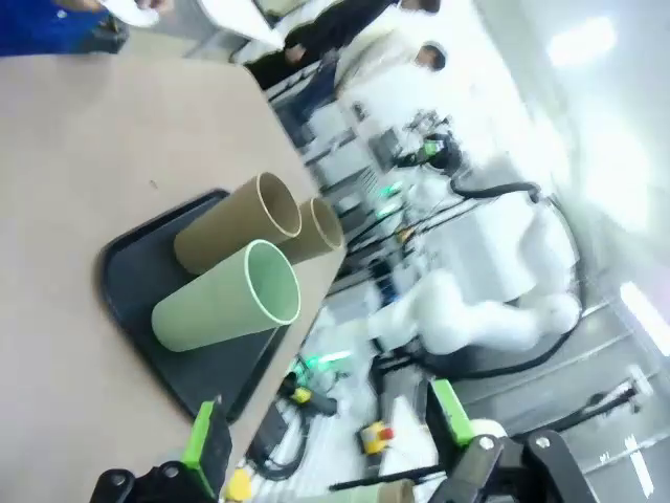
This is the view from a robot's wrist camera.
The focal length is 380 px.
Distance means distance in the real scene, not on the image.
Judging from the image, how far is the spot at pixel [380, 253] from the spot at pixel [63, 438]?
The distance is about 1.63 metres.

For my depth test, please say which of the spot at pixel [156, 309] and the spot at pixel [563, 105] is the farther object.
the spot at pixel [563, 105]

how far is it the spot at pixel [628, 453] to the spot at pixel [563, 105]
Somewhere around 2.97 metres.

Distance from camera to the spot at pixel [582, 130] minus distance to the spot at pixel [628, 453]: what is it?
Around 0.98 metres, I think.

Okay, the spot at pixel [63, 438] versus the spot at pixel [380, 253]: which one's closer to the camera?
Pretty sure it's the spot at pixel [63, 438].

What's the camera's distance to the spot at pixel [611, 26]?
About 1.85 metres from the camera.

